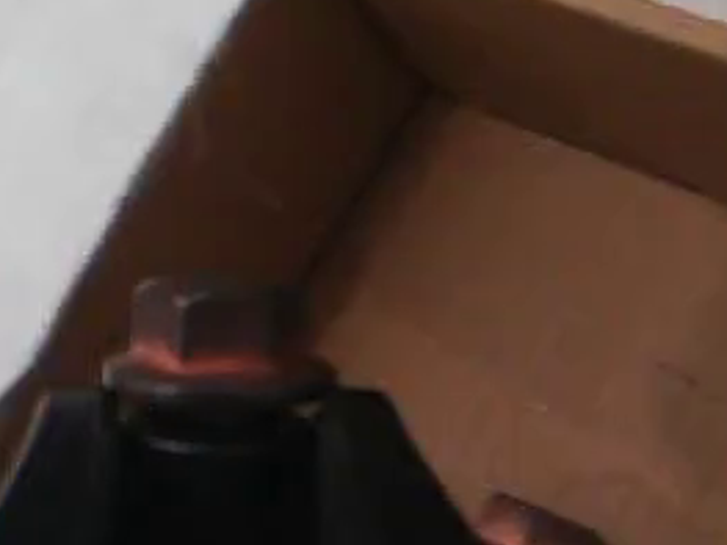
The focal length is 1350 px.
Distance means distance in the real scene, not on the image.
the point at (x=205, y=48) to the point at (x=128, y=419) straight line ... 17.7 cm
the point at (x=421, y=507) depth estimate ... 9.5 cm
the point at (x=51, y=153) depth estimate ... 28.0 cm
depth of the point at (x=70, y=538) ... 8.9 cm
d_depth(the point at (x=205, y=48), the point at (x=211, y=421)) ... 16.8 cm
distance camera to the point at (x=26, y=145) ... 28.4 cm
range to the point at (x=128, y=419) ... 10.7 cm
